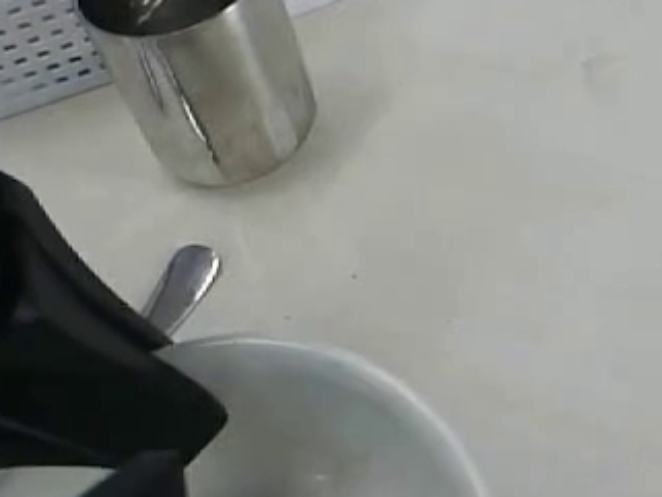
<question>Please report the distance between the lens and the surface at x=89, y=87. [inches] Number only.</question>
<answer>17.8</answer>
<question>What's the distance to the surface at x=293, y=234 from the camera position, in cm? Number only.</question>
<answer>37.7</answer>
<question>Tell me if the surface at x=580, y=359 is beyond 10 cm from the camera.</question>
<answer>Yes</answer>
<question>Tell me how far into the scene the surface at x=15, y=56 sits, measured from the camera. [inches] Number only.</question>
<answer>16.8</answer>
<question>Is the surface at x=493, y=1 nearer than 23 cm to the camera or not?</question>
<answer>No</answer>
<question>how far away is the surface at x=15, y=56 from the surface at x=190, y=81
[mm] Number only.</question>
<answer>116</answer>
